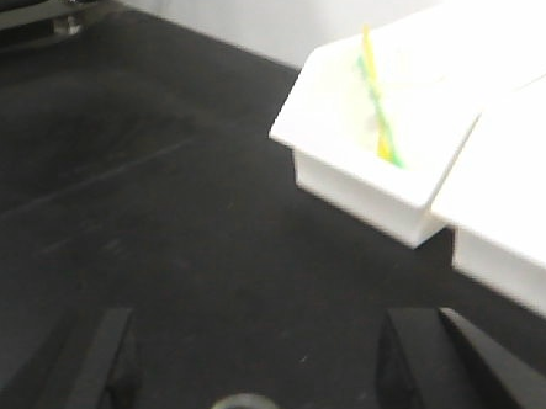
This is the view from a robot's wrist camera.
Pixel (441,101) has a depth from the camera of 58.1 centimeters.
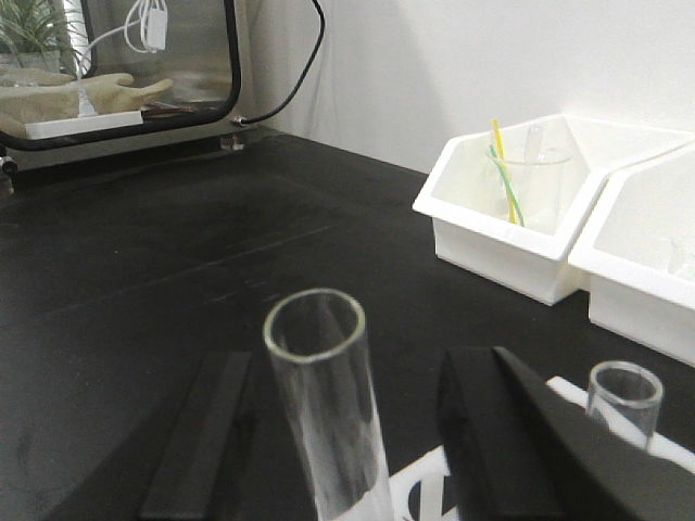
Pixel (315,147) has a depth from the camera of 100.9 centimeters.
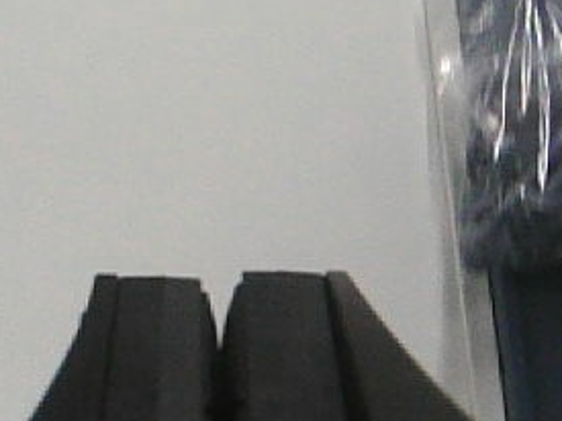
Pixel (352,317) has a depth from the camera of 10.7 centimeters.
